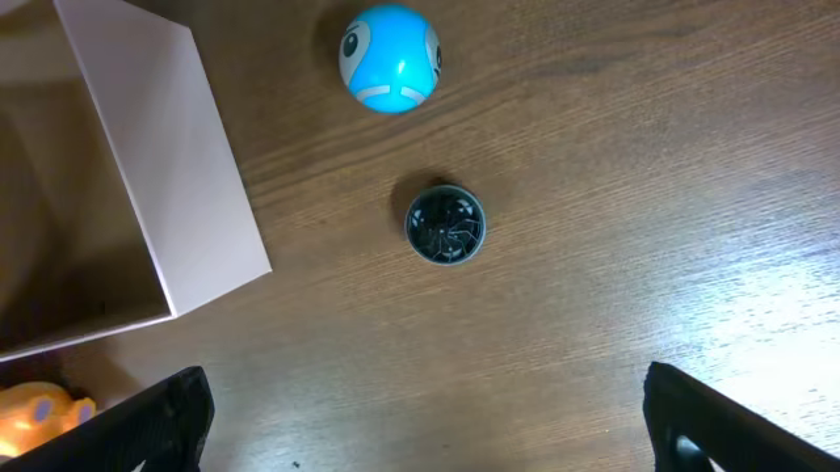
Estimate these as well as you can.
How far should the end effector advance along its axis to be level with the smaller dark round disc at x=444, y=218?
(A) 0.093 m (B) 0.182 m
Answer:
(B)
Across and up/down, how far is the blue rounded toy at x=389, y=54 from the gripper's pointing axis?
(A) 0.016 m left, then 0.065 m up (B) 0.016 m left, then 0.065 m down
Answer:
(A)
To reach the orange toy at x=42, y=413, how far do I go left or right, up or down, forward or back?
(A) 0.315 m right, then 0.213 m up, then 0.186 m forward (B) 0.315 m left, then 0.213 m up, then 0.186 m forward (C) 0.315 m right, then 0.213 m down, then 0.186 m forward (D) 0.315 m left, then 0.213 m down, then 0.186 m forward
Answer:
(D)
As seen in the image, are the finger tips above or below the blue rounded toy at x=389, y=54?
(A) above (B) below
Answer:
(B)
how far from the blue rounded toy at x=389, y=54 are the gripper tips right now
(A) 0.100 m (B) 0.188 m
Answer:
(B)
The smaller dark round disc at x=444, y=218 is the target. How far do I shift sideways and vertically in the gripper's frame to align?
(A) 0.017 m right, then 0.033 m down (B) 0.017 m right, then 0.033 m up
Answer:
(A)
